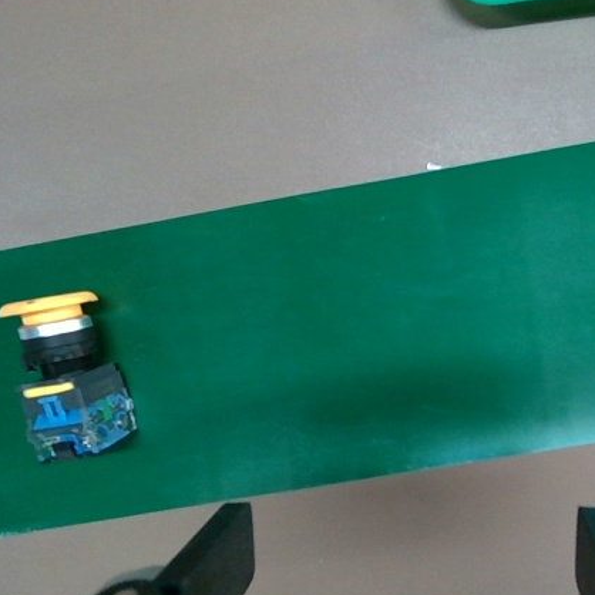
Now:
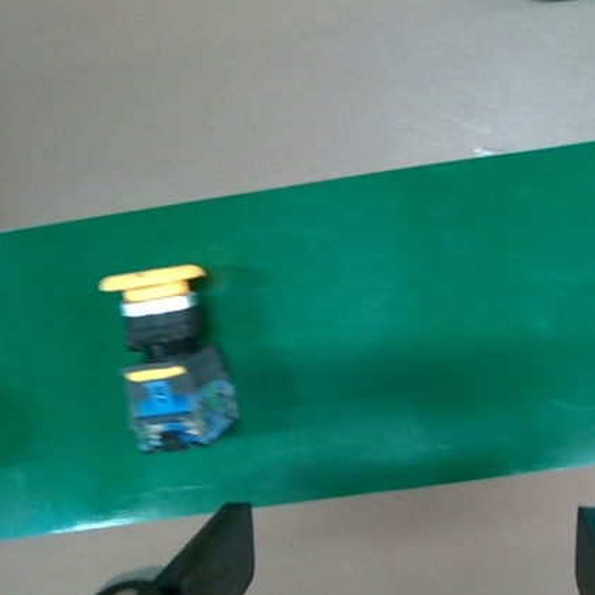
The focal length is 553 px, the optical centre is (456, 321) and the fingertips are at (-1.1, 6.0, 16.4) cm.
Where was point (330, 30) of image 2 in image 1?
[290, 61]
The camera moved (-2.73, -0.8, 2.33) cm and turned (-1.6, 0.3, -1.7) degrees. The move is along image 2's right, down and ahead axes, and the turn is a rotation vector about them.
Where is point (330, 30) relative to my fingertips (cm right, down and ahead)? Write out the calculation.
In image 1: (290, 61)
Lens distortion: small
Without the rotation = (290, 61) rotated by (1.6, -0.3, 1.7) degrees = (293, 37)
Parallax in x = 293 - 330 = -37 px
Pixels from centre = 293 - 456 = -163 px
Depth = (focal length · move right - pixels from centre · move ahead) / parallax = (553 · (-2.73) - (-163) · 2.33) / (-37) = (-1509.69 - (-379.79)) / (-37) = -1129.9 / (-37) = 30.5 cm
Right of the camera ≈ -7.0 cm
Down from the camera ≈ -16.2 cm
Offset = (right, down, depth) - fingertips = (-7.0, -16.2, 30.5) - (-1.1, 6.0, 16.4) = (-5.9, -22.2, 14.1) cm
Would the fingertips close on that exact spot? no
